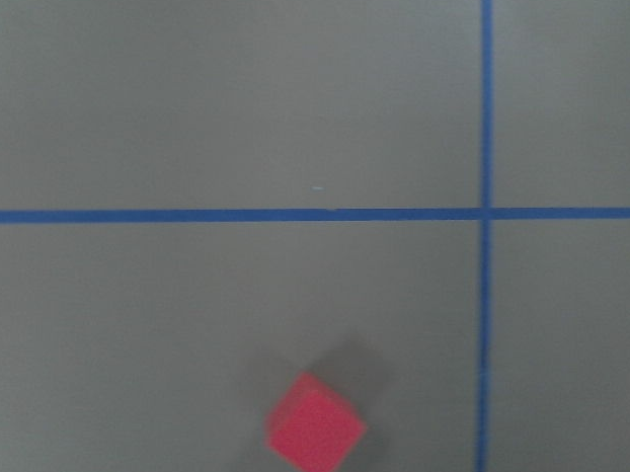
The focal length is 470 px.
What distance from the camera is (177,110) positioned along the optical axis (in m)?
0.336

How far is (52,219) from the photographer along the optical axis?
0.326m

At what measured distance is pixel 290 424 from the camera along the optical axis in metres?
0.307

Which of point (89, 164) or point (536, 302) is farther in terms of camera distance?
point (536, 302)

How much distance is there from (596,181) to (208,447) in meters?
0.369

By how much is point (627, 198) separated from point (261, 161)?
0.990ft

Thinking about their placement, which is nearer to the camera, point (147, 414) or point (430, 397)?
point (147, 414)

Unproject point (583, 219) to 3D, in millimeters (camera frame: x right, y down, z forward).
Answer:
(219, -14, 382)

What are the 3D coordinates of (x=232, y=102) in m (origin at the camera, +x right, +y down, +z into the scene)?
(-0.060, -0.096, 0.341)

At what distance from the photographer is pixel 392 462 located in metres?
0.364

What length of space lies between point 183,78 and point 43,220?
139mm

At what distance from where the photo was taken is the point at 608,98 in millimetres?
381

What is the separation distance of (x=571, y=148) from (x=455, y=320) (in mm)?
168

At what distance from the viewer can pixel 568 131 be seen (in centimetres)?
37.7

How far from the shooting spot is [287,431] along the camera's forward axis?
0.306 m

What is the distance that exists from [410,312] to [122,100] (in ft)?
0.859

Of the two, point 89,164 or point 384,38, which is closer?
point 89,164

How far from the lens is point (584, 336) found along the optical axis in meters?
0.385

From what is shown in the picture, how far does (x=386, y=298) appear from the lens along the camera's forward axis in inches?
14.19

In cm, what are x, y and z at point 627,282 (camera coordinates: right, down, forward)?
(26.1, 3.8, 38.9)

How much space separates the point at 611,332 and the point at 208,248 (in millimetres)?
335
